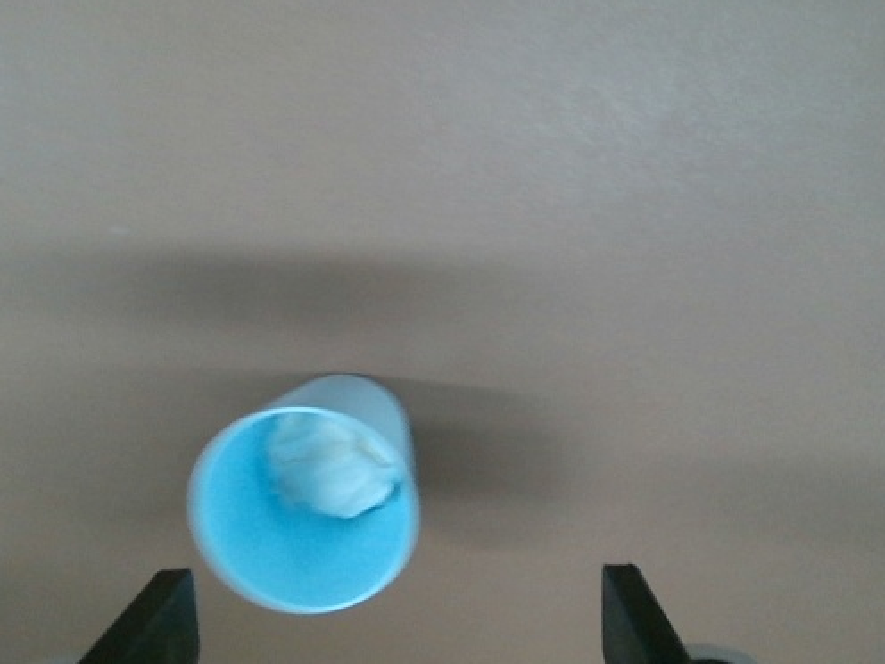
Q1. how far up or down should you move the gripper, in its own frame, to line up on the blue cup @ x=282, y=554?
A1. 4.3 cm down

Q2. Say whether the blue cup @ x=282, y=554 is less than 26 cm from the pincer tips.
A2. Yes

